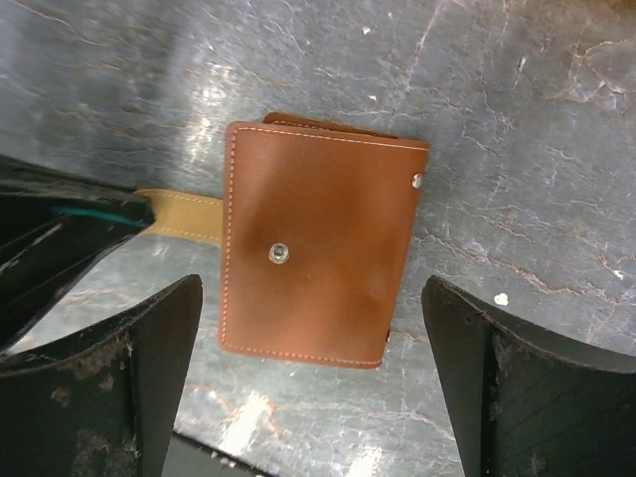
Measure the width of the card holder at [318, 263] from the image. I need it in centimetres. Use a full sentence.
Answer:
For the card holder at [318, 263], the width is 8 centimetres.
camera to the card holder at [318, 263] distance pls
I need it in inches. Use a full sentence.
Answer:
In this image, the depth of the card holder at [318, 263] is roughly 6 inches.
